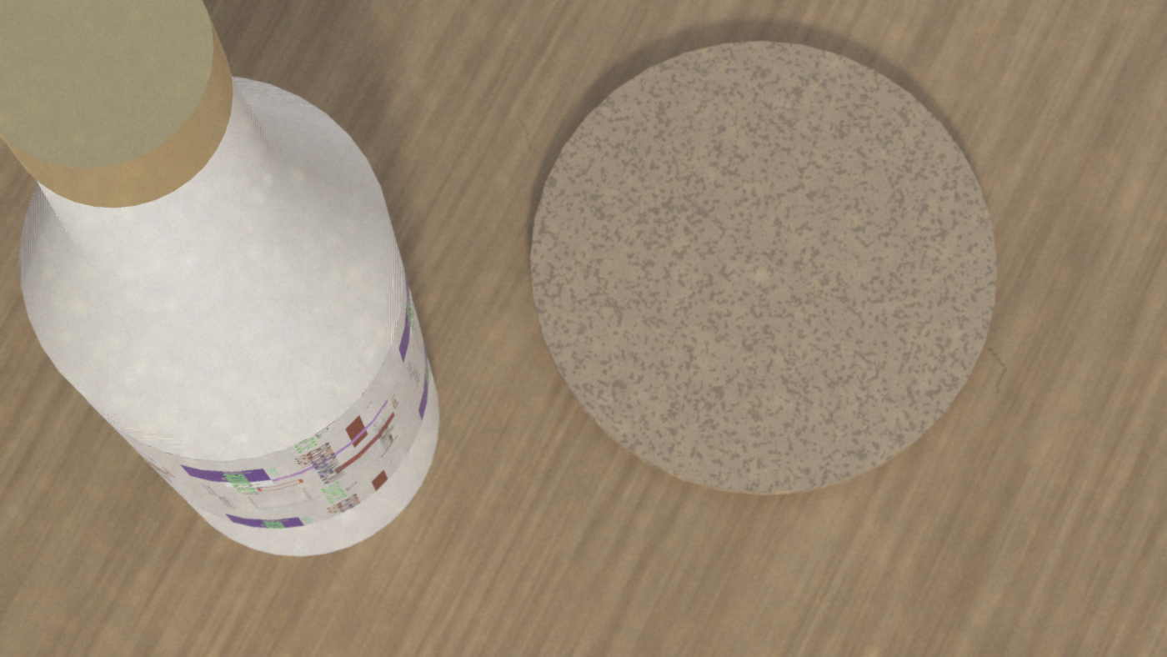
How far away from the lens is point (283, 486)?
425 mm

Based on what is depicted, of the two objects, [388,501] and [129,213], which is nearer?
[129,213]

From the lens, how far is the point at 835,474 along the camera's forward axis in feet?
1.67

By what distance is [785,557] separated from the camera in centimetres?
50.8

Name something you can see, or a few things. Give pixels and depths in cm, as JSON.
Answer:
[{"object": "bottle", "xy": [215, 273], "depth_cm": 33.9}]

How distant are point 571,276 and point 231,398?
0.16 metres

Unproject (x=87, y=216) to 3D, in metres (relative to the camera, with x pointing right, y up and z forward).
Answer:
(-0.065, 0.015, 0.311)

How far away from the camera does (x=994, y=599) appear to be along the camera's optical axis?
50.6 cm

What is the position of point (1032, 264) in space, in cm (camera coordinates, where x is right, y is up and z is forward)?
(9.9, 1.4, 52.3)

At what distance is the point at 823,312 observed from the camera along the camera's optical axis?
0.52 meters

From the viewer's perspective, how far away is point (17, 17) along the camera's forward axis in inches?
11.44

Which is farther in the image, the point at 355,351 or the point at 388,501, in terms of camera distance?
the point at 388,501

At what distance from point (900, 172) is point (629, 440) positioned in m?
0.09

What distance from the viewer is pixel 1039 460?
51.3cm

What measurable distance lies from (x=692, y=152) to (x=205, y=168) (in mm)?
231

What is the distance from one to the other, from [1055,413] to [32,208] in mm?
242

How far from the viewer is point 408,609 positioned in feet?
1.66

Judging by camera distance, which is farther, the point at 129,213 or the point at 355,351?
the point at 355,351
